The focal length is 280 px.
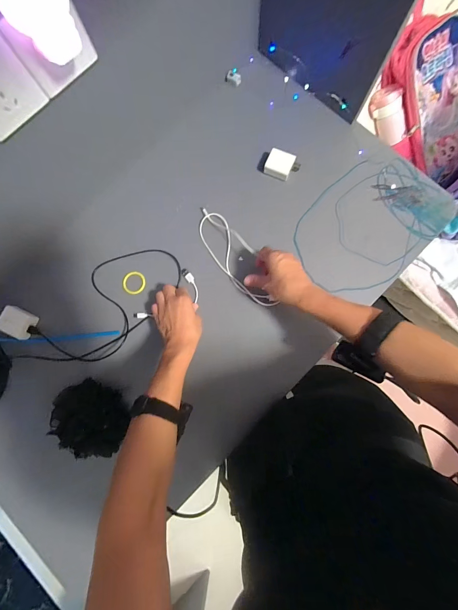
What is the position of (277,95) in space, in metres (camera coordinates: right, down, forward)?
(0.102, -0.442, 0.582)

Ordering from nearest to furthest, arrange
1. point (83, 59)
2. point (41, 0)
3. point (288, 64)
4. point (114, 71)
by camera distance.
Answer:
point (41, 0), point (83, 59), point (114, 71), point (288, 64)

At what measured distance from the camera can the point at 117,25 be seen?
0.46 meters

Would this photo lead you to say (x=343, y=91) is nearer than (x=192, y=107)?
Yes

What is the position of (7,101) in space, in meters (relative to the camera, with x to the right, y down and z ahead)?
(-0.262, -0.241, 0.327)

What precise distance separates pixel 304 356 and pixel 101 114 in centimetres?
57.5

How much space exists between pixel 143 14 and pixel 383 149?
0.48 metres

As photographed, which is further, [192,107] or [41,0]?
[192,107]

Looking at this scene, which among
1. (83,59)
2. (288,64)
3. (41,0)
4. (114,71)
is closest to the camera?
(41,0)

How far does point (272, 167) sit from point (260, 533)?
61.6 cm

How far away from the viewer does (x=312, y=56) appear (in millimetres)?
531

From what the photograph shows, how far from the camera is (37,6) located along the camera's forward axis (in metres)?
0.27

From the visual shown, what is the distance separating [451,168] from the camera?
28.28 inches

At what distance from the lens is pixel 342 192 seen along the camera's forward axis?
1.731 feet

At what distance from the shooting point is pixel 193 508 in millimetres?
459

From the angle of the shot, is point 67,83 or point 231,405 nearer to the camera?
point 67,83

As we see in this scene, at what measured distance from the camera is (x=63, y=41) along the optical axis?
0.30 metres

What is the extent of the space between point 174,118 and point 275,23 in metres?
0.25

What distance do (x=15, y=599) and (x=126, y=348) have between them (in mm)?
1546

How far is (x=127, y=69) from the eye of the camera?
50.0 cm

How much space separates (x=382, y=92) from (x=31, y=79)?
73.9cm

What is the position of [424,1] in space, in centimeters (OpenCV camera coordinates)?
(46.6, -72.6, 66.0)

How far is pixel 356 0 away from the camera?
0.45 meters
